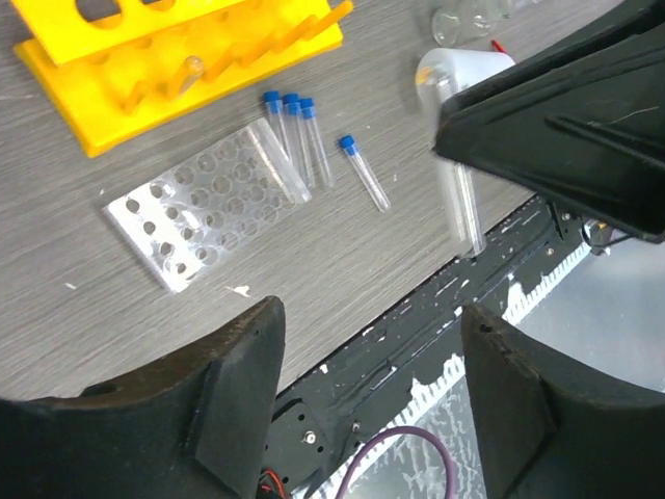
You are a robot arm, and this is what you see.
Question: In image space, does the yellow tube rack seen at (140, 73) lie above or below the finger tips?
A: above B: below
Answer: A

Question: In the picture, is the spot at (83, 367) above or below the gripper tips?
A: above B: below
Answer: B

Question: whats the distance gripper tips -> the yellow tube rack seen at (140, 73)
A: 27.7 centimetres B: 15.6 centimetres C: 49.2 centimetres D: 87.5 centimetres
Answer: A

